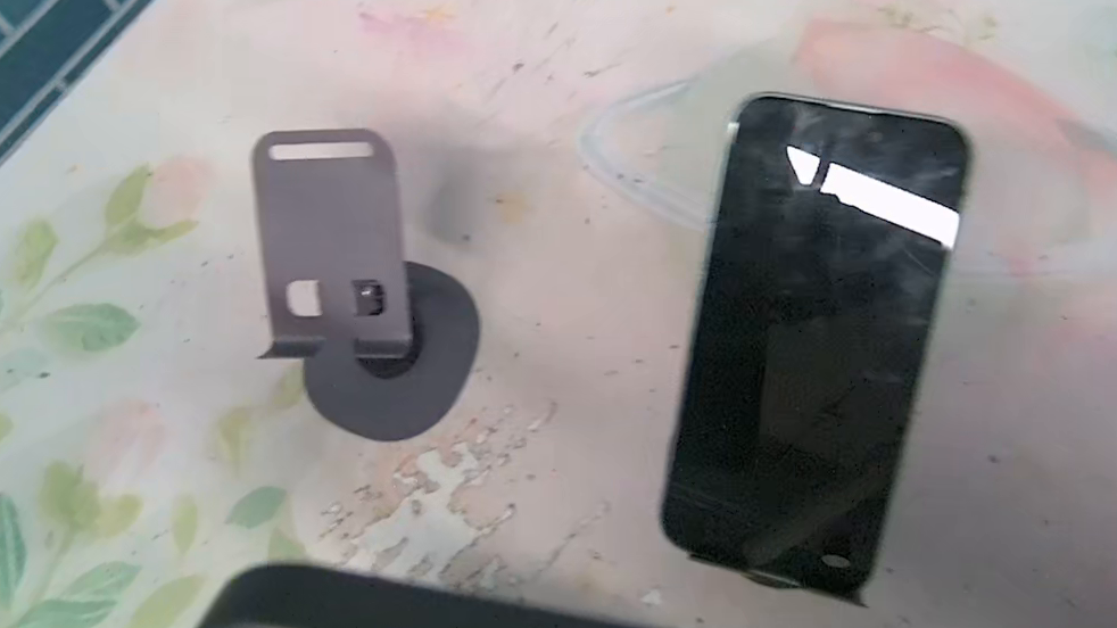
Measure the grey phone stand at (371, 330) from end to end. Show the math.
Actual span ≈ 13.7 cm
Edges: (357, 130), (379, 439)
Span in the image = √((379 − 357)² + (439 − 130)²) = 310 px
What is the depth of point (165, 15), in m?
0.497
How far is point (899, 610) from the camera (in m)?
0.293
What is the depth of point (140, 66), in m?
0.480
